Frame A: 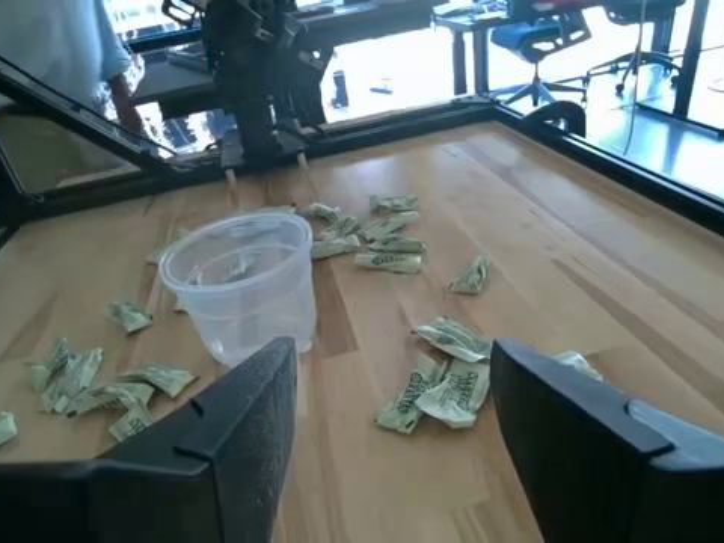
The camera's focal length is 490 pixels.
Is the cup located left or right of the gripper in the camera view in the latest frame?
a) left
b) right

a)

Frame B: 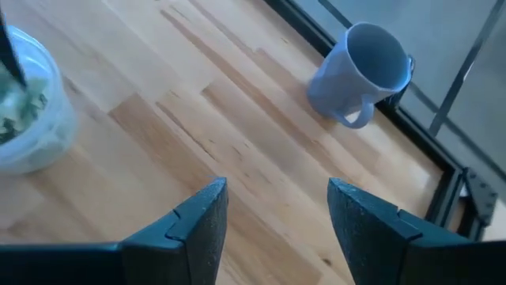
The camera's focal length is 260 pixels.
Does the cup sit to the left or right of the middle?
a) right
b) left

a)

